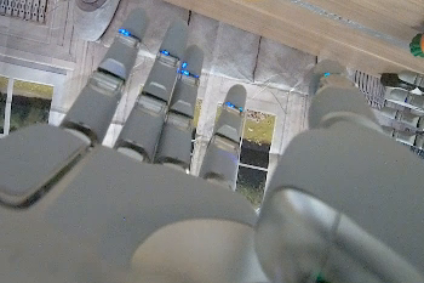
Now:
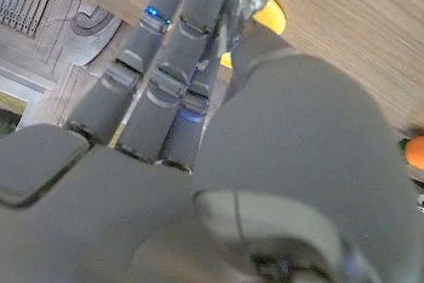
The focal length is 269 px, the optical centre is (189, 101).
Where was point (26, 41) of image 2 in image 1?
[38, 28]
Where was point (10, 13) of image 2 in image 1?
[17, 5]
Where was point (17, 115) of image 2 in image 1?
[47, 101]
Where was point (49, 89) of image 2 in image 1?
[70, 69]
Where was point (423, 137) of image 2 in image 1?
out of view
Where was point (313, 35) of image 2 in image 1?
out of view
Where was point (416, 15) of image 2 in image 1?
out of view
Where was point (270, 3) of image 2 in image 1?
out of view
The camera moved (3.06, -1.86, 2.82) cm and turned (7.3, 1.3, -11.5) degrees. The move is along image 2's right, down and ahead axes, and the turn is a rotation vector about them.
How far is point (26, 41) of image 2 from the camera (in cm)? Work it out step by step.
In image 1: (38, 28)
Lens distortion: small, but non-square pixels can throw off triangulation
Depth ≈ 56.8 cm
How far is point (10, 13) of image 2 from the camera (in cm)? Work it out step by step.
In image 1: (17, 5)
Lens distortion: small, but non-square pixels can throw off triangulation
Depth ≈ 55.9 cm
